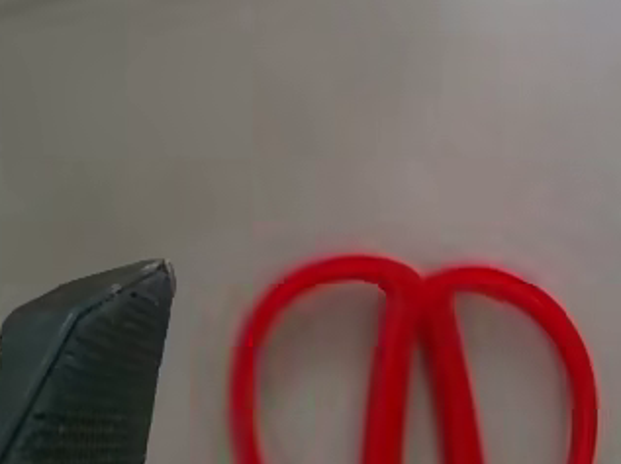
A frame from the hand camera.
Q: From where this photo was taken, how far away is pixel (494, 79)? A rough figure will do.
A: 0.19 m
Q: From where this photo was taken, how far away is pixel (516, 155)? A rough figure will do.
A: 0.18 m
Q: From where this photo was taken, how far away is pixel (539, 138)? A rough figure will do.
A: 0.18 m
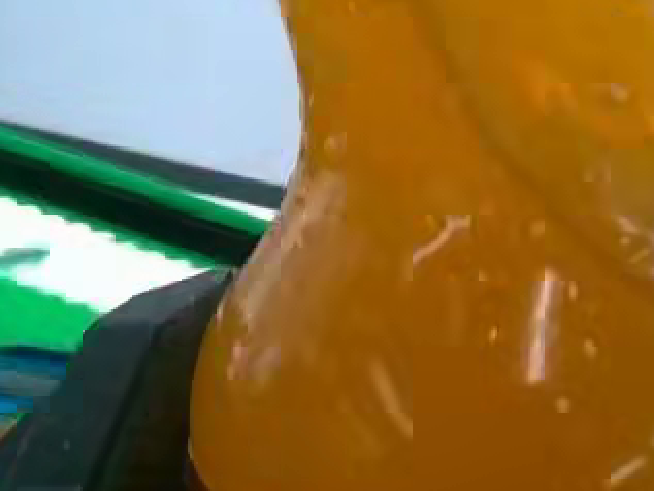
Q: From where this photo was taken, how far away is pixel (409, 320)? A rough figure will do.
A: 0.07 m
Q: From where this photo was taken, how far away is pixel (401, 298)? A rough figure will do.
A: 0.07 m
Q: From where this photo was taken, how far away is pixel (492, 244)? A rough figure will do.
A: 0.06 m
